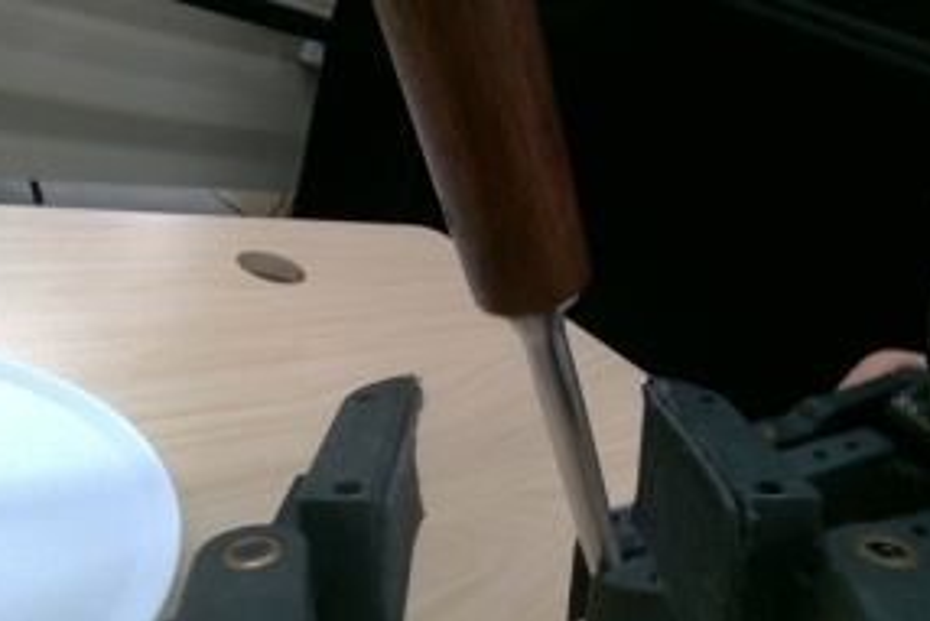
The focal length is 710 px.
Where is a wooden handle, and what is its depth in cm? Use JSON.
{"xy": [469, 56], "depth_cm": 8.0}
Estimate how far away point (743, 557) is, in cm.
7.3
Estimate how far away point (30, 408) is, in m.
0.286
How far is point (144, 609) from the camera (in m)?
0.229
